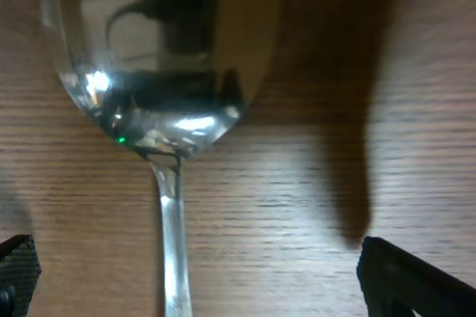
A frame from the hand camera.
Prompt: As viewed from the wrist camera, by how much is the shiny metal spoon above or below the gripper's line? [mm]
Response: up 65

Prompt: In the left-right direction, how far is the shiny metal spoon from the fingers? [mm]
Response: left 9

